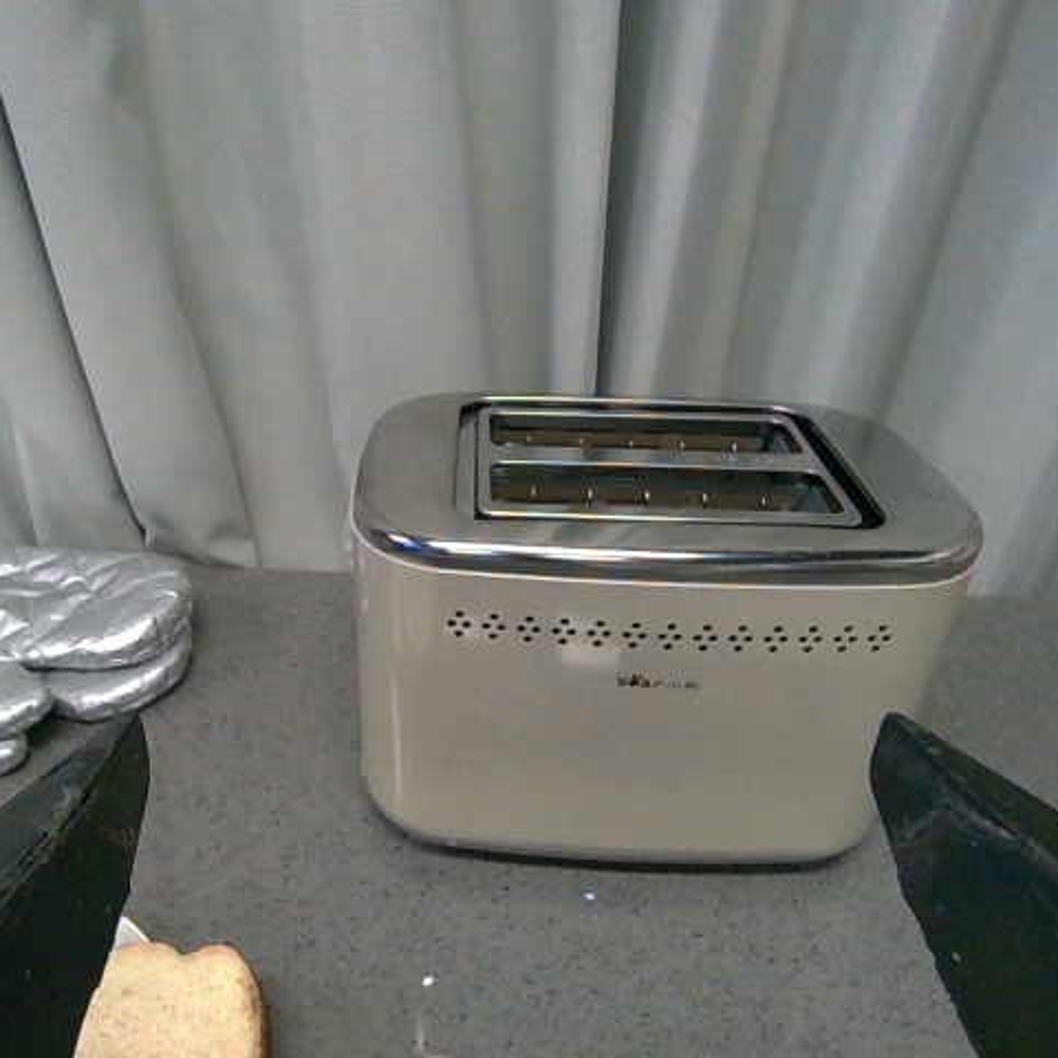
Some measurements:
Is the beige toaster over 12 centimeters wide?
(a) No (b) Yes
b
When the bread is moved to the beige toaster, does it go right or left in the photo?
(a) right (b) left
a
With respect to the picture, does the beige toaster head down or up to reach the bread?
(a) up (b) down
b
